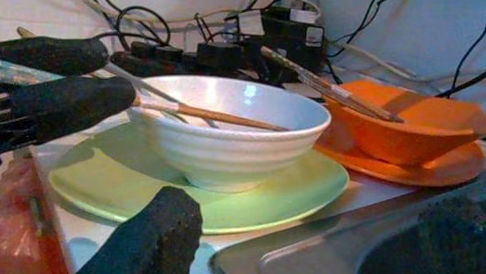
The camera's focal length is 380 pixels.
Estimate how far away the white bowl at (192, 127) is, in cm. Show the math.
Actual size: about 12.2 cm
Edge pixels: (129, 115), (306, 151)
Apparent size = sqrt((306 - 129)^2 + (151 - 115)^2) = 181 px
Distance = focal length * actual size / apparent size = 380 * 12.2 / 181 = 25.6 cm
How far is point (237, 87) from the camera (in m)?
0.356
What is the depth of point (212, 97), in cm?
34.7
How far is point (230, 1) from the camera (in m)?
0.815
